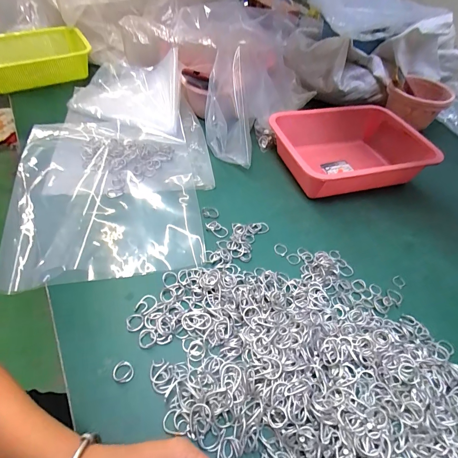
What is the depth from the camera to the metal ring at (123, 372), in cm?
36.3
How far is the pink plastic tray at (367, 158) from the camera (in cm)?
64.0
